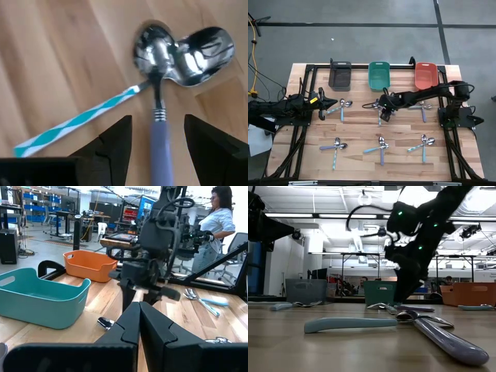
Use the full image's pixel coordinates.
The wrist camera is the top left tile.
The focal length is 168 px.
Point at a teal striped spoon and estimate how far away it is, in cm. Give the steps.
Location: (79, 120)
Edge pixels: (14, 155), (150, 83)
Size in pixels = √((150 − 14)² + (155 − 83)²) = 154 px
Real size ≈ 11.3 cm
Distance from the camera = focal length × real size ÷ size in pixels = 168 × 11.3 ÷ 154 = 12.3 cm
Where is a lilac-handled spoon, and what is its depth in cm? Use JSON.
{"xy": [157, 120], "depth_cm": 12.5}
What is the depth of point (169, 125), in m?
0.128
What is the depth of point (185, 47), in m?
0.121
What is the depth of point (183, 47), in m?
0.121
